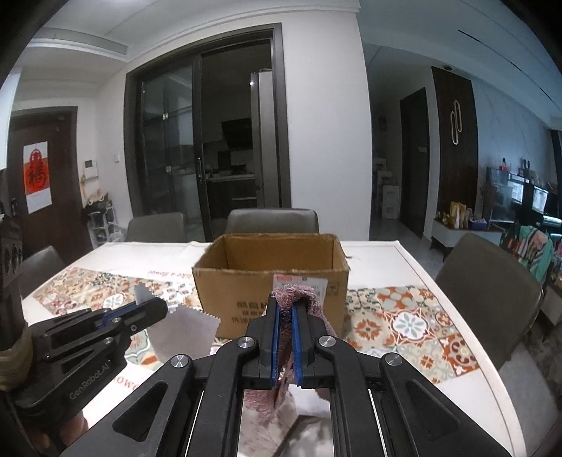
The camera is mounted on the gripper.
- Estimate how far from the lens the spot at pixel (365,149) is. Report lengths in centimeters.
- The spot at pixel (365,149) is at a depth of 135.7 centimeters.
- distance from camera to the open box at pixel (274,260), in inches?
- The open box at pixel (274,260) has a depth from the camera of 17.6 inches.
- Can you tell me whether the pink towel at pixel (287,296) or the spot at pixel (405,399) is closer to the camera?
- The pink towel at pixel (287,296) and the spot at pixel (405,399) differ in depth, and the closer of them is the spot at pixel (405,399).
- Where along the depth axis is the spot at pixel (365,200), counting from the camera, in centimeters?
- From where the picture was taken, the spot at pixel (365,200) is about 149.8 centimeters away.
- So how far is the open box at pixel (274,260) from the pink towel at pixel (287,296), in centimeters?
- Taking depth into account, the open box at pixel (274,260) and the pink towel at pixel (287,296) are 33.2 centimeters apart.
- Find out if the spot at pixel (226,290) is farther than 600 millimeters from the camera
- no
